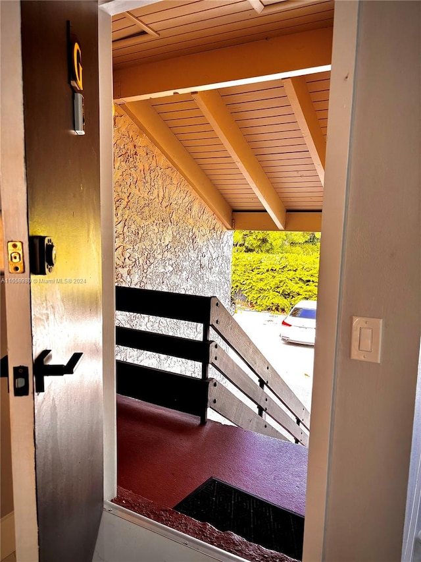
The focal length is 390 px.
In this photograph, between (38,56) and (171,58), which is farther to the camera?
(171,58)

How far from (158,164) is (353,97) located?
301cm

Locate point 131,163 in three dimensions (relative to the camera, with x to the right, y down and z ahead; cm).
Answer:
(-70, -104, 349)

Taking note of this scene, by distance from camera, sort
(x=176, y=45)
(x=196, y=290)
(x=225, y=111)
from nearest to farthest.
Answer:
(x=176, y=45) → (x=225, y=111) → (x=196, y=290)

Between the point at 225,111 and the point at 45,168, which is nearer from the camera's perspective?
the point at 45,168

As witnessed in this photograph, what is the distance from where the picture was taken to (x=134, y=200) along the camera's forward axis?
11.8ft

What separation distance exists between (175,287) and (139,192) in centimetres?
120

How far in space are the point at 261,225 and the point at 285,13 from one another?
272 centimetres

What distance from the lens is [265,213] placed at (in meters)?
4.57

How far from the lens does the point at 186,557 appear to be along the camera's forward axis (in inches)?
54.4

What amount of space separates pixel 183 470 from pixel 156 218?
2.50 m

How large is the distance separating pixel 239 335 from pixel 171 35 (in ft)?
6.19

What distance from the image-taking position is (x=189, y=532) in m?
1.47

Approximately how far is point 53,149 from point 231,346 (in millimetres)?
1828

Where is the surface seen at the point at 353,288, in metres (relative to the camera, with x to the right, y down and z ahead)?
(0.38, 0.02, 1.05)

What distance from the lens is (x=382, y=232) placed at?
100cm

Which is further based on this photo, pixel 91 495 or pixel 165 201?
pixel 165 201

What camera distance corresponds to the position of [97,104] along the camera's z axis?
4.37ft

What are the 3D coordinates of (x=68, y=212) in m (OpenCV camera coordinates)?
(-0.42, -0.20, 1.16)

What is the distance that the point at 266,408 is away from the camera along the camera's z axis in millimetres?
3170

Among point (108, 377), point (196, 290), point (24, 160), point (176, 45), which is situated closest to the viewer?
point (24, 160)

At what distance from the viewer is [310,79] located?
2.63m

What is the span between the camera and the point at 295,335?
8.30 meters
